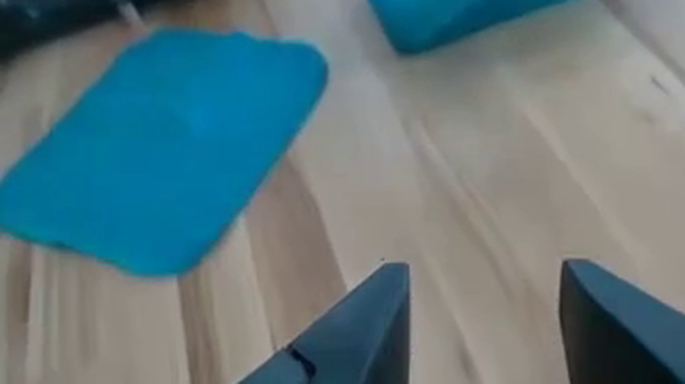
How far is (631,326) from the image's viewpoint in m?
0.076

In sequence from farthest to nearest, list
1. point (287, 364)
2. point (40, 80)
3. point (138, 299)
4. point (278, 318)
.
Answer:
point (40, 80) > point (138, 299) > point (278, 318) > point (287, 364)

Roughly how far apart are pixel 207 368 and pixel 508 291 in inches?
6.05

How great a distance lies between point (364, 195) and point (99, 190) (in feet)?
0.601

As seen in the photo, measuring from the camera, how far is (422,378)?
31.0 centimetres

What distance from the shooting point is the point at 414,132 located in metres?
0.411

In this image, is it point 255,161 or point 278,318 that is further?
point 255,161

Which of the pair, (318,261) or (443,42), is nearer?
(318,261)

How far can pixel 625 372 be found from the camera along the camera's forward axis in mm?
75

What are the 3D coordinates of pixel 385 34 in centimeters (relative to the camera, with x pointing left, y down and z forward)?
(-3.0, -10.7, 45.6)

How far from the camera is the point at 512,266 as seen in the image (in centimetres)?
33.1

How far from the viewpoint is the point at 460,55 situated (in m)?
0.443

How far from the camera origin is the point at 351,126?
43.0 centimetres

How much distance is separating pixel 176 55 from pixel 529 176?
11.94 inches

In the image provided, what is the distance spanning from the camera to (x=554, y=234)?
1.100 feet

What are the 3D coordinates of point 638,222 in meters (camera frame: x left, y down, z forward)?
(-0.148, 0.015, 0.324)

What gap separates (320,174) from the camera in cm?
41.2

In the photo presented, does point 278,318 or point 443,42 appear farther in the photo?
point 443,42

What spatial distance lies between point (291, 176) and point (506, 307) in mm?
161

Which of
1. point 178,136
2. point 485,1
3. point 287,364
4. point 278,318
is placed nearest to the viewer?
point 287,364

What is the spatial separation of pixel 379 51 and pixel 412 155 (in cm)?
10.6

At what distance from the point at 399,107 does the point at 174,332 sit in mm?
186

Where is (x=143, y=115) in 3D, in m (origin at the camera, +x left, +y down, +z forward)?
(0.139, -0.055, 0.500)
